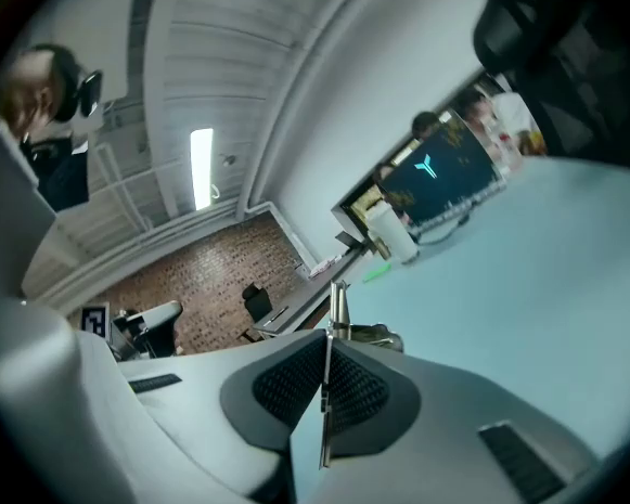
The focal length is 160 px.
Comparing how far the cup @ (391, 234) and pixel (425, 104) are from the camera, the nearer is the cup @ (391, 234).
In this image, the depth of the laptop @ (446, 180) is roughly 40 centimeters.
A string stretched from the cup @ (391, 234) to the laptop @ (446, 180) would measure 27 centimeters.
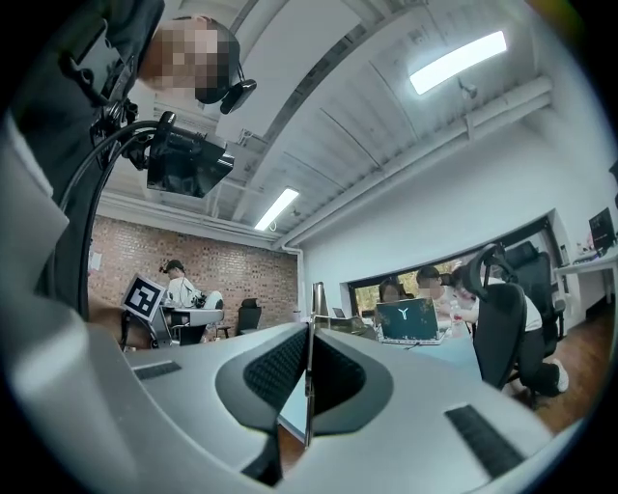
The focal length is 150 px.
Comparing how far pixel (203, 240) and pixel (305, 253) are from the camera, the nearer is pixel (203, 240).
In this image, the depth of pixel (371, 166) is roughly 200 centimeters.
A string stretched from pixel (300, 285) to pixel (305, 253) would measure 75 centimeters.
